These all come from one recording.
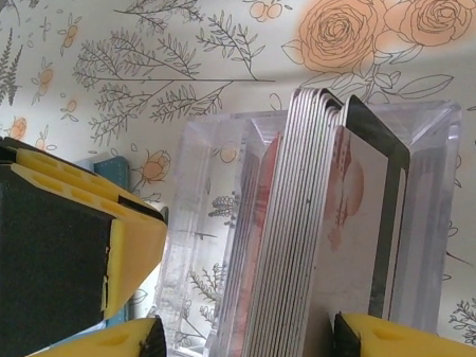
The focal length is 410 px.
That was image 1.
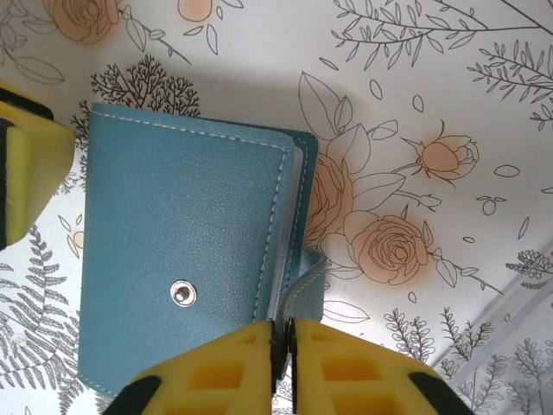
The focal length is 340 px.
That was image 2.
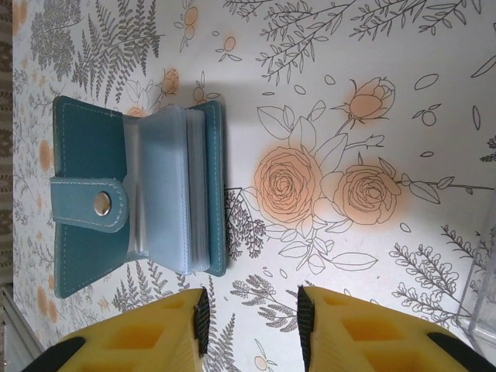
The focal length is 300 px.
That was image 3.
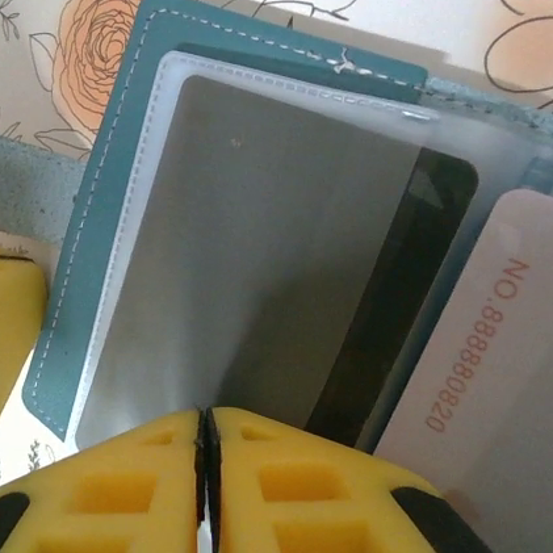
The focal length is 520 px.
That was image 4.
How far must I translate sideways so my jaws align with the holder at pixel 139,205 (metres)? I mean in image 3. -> 0.072m left.
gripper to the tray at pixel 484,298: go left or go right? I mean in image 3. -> Right.
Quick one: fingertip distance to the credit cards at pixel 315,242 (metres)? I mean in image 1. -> Roughly 0.026m.
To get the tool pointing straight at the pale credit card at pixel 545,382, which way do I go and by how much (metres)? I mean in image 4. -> 0.043m right, 0.027m up.
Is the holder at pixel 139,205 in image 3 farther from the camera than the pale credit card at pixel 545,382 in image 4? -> Yep.
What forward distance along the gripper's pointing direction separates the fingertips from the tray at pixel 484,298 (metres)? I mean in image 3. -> Roughly 0.009m.
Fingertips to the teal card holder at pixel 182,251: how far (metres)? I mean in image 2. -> Roughly 0.039m.
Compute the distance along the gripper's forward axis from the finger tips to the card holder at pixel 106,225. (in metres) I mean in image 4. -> Roughly 0.032m.
